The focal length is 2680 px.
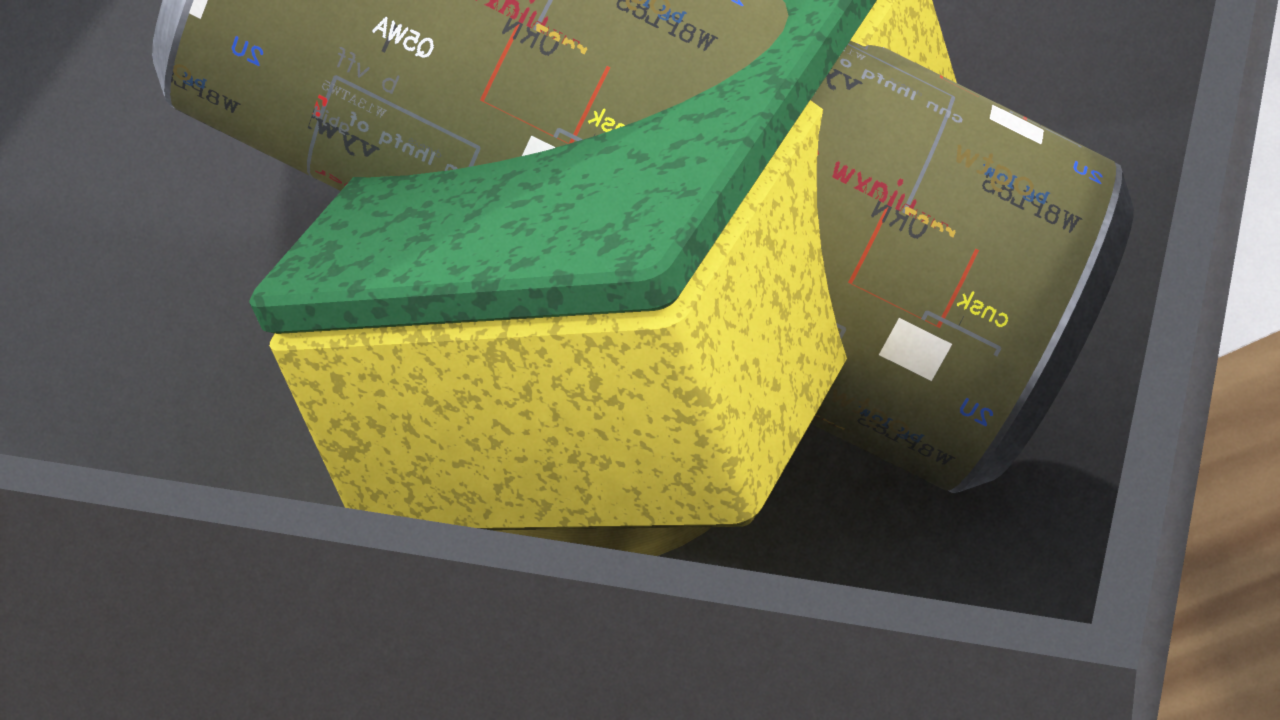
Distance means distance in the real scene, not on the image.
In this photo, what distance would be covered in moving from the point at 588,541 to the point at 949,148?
3.14 inches

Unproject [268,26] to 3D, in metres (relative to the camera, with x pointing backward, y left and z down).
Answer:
(-0.362, 0.050, -0.045)

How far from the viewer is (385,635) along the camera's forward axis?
310mm

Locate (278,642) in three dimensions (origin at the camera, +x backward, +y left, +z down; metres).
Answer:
(-0.316, 0.043, 0.033)

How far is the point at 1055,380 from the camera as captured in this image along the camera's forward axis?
36.4 centimetres

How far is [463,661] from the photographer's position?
12.18 inches

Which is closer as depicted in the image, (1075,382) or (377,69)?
(377,69)

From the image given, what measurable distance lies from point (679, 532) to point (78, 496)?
114mm

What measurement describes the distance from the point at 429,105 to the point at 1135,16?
0.606 feet

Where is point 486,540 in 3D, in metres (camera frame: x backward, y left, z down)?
(-0.300, 0.017, 0.020)

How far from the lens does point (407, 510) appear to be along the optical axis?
1.193 ft

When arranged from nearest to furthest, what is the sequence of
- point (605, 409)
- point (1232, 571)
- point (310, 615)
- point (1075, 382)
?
point (310, 615) → point (605, 409) → point (1232, 571) → point (1075, 382)

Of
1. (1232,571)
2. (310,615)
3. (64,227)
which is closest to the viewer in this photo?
(310,615)

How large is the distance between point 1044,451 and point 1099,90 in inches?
3.79

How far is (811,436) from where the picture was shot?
417mm

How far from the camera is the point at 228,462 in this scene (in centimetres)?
41.9

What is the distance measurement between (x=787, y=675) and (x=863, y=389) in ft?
0.264

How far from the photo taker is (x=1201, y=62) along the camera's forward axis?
19.14 inches

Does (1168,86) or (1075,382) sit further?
(1168,86)

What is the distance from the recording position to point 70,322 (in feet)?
1.468

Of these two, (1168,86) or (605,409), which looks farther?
(1168,86)

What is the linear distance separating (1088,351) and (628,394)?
11.9 cm

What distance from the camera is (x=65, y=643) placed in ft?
1.074
